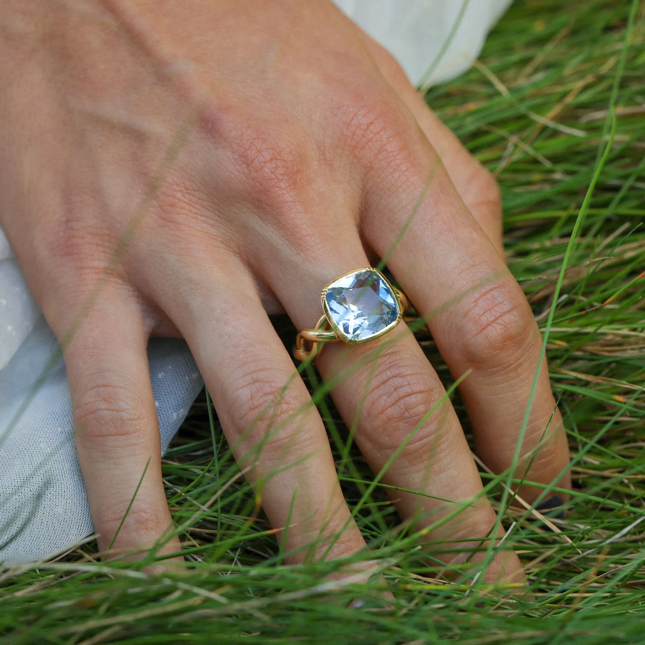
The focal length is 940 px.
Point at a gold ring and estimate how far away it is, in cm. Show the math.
Position in the image: (353, 312)
Edge pixels: (293, 349), (394, 286)
Apparent size = sqrt((394 - 293)**2 + (349 - 286)**2) = 119 px
Real size ~ 2.1 cm
Distance = focal length * real size / apparent size = 940 * 2.1 / 119 = 16.6 cm
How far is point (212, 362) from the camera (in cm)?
16.8
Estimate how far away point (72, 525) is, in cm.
16.6
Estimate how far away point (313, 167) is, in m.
0.177
